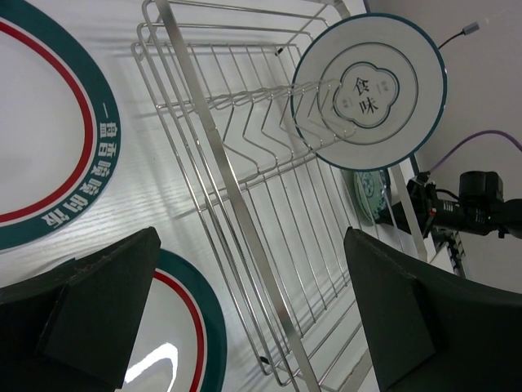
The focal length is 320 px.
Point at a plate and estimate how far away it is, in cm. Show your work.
Position in the image: (60, 136)
Edge pixels: (60, 27), (60, 228)
Size in pixels = 228 - 27 = 201 px
Real size ~ 16.6 cm
Distance = focal length * real size / size in pixels = 320 * 16.6 / 201 = 26.4 cm
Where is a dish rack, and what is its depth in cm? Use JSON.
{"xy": [274, 207], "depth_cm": 42.5}
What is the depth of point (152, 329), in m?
0.285
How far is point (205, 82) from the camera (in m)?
0.379
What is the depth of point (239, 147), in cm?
40.3
